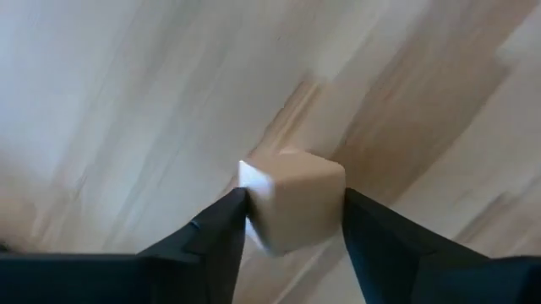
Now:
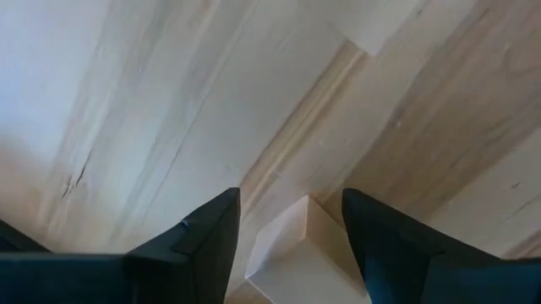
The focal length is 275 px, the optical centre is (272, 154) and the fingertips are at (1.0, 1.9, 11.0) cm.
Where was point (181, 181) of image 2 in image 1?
[173, 189]
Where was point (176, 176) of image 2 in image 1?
[169, 183]
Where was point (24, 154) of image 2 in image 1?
[24, 173]
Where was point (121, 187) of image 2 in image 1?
[115, 200]
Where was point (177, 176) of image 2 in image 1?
[169, 184]
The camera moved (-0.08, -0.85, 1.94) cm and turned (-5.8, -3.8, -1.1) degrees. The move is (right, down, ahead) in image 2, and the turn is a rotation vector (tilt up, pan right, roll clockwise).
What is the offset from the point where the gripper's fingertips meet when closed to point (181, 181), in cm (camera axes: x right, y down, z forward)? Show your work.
In image 1: (173, 189)
Lens distortion: small
Corrected for the turn = (173, 189) rotated by (5.8, 3.8, 1.1) degrees = (193, 159)
Disparity in y = 159 - 181 = -22 px
Pixels from centre = 159 - 154 = 5 px
Depth = (focal length × move down - pixels from centre × move ahead) / disparity = (275 × (-0.85) - 5 × 1.94) / (-22) = (-233.75 - 9.7) / (-22) = -243.45 / (-22) = 11.1 cm
Right of the camera = (x - centre x) × depth / focal length = (181 - 272) × 11.1 / 275 = -3.7 cm
Down from the camera = (y - centre y) × depth / focal length = (181 - 154) × 11.1 / 275 = 1.1 cm
Offset = (right, down, depth) - fingertips = (-3.7, 1.1, 11.1) - (1.0, 1.9, 11.0) = (-4.7, -0.8, 0.1) cm
Would the fingertips close on that exact spot? maybe
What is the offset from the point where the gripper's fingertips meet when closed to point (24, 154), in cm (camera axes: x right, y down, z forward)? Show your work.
In image 1: (24, 173)
Lens distortion: small
Corrected for the turn = (24, 173) rotated by (5.8, 3.8, 1.1) degrees = (55, 141)
Disparity in x = 55 - 24 = 31 px
Pixels from centre = 55 - 272 = -217 px
Depth = (focal length × move right - pixels from centre × move ahead) / disparity = (275 × (-0.08) - (-217) × 1.94) / 31 = (-22 - (-420.98)) / 31 = 398.98 / 31 = 12.9 cm
Right of the camera ≈ -11.8 cm
Down from the camera ≈ 0.0 cm
Offset = (right, down, depth) - fingertips = (-11.8, 0.0, 12.9) - (1.0, 1.9, 11.0) = (-12.8, -1.9, 1.9) cm
Would the fingertips close on that exact spot? no
